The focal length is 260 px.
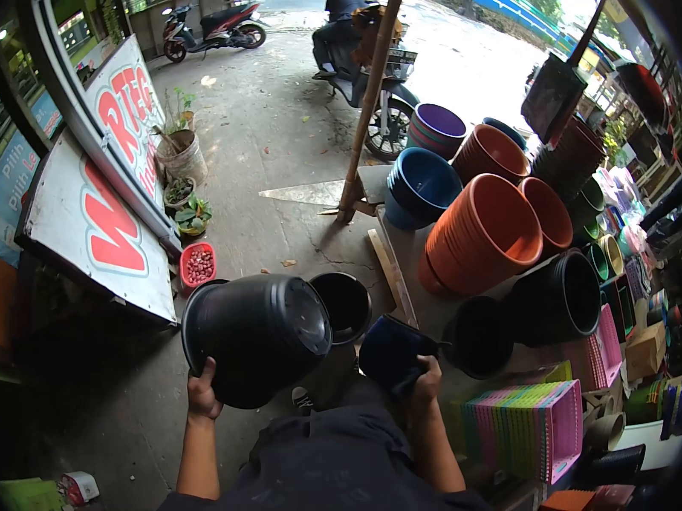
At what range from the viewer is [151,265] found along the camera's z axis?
1.057 metres

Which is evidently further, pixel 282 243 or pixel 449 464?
pixel 282 243

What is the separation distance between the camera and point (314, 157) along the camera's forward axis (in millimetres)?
1890

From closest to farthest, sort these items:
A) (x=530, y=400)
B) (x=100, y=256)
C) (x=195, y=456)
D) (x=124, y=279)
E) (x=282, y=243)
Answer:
(x=195, y=456)
(x=530, y=400)
(x=100, y=256)
(x=124, y=279)
(x=282, y=243)

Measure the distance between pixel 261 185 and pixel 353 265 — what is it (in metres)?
0.852

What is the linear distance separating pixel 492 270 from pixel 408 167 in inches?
20.60

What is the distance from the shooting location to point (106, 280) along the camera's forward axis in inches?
24.76

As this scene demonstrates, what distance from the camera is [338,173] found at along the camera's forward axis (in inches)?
71.02

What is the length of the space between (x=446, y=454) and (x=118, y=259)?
1202 millimetres

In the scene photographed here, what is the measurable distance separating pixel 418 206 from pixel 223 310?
2.592 ft

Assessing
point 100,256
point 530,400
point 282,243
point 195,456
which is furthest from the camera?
point 282,243

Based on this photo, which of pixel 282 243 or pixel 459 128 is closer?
pixel 459 128

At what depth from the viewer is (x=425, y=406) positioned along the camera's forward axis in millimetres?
385

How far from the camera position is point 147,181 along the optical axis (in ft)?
3.887

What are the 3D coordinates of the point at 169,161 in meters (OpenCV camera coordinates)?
(-1.110, -0.625, 1.365)

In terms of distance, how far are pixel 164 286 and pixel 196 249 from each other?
365 millimetres

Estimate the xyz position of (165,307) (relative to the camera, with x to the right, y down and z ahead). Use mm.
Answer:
(-871, 259, 1082)

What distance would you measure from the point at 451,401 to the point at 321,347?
70.2 centimetres

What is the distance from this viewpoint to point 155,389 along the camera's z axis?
1.054 metres

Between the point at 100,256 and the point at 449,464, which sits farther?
the point at 100,256

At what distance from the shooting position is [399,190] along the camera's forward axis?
935mm

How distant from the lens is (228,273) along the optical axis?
1429mm

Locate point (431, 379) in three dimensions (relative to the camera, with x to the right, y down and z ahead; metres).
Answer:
(0.155, 0.207, 0.388)
